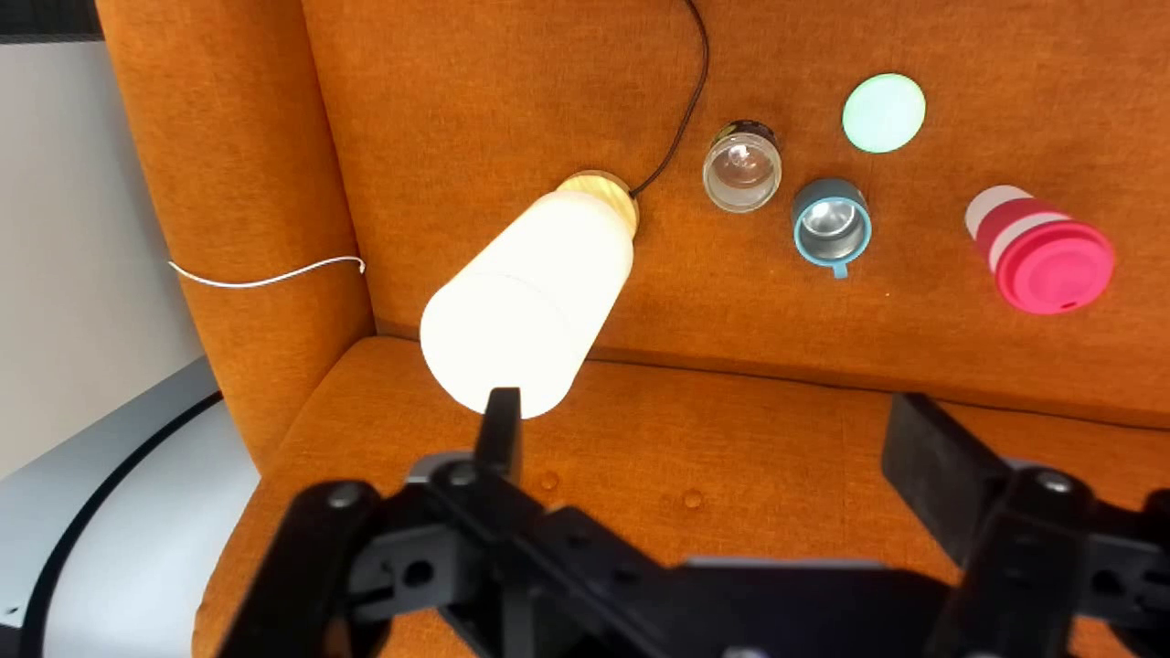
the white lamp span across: 137 mm
